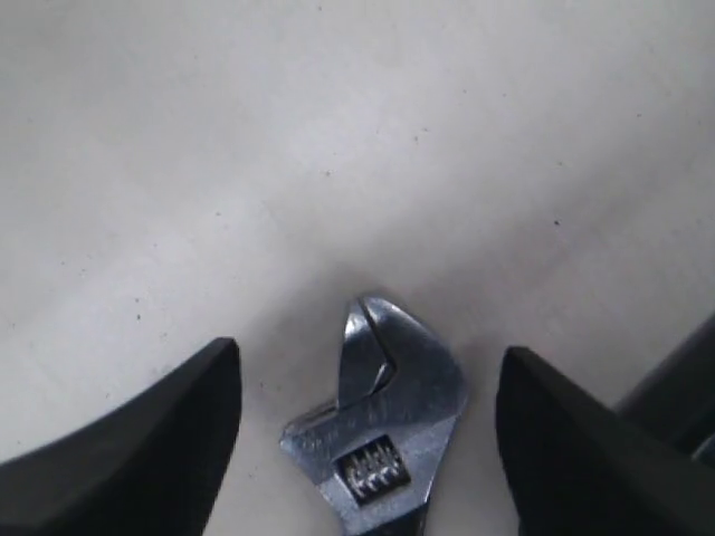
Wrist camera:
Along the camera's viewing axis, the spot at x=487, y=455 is sixteen centimetres out.
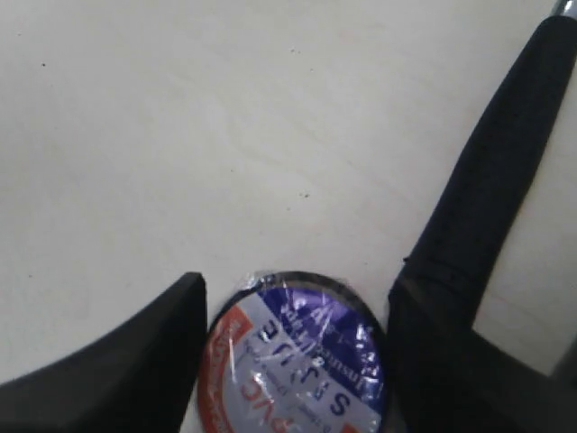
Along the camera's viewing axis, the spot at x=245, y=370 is eleven centimetres out.
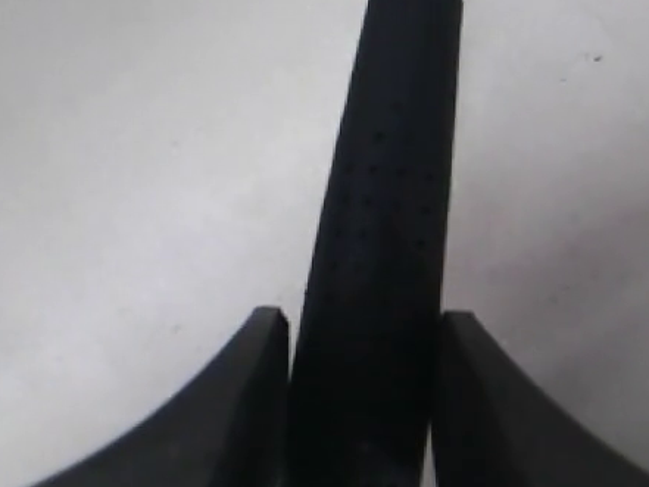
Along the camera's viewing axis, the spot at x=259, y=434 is nine centimetres out.
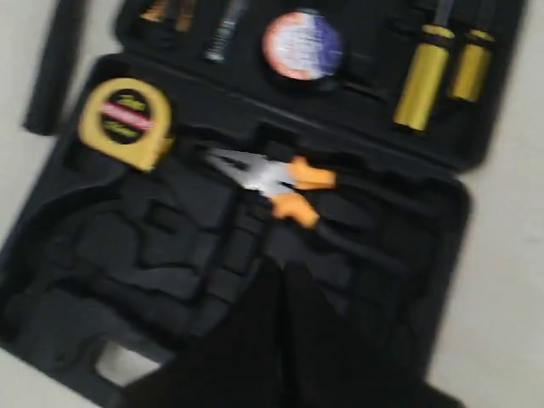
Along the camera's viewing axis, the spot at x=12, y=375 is twenty-nine centimetres out.
